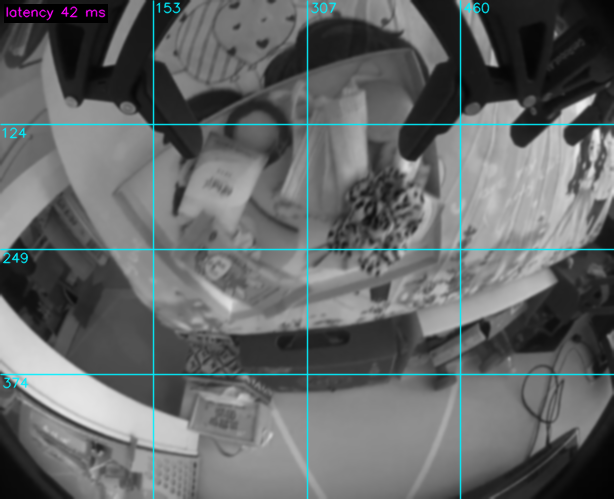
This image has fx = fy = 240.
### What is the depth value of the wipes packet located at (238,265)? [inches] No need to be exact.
Its depth is about 6 inches.

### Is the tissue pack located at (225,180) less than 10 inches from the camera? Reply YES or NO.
YES

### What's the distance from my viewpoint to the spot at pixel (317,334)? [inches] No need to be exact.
Roughly 18 inches.

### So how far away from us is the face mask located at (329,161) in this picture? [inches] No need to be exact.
Its depth is about 6 inches.

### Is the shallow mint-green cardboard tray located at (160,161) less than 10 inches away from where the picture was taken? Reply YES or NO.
YES

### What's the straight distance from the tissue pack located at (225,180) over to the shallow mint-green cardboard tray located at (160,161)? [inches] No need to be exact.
I get 4 inches.

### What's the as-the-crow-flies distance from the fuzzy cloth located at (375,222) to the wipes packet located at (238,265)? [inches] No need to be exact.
Looks like 4 inches.

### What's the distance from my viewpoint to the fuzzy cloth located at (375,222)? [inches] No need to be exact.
It's about 6 inches away.

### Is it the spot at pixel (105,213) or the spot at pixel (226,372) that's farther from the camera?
The spot at pixel (226,372) sits farther back.

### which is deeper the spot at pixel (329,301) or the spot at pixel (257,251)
The spot at pixel (329,301) lies farther out.

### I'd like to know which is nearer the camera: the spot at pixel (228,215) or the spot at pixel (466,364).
Going with the spot at pixel (228,215).

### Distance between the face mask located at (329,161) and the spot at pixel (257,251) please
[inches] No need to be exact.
Estimated: 4 inches.

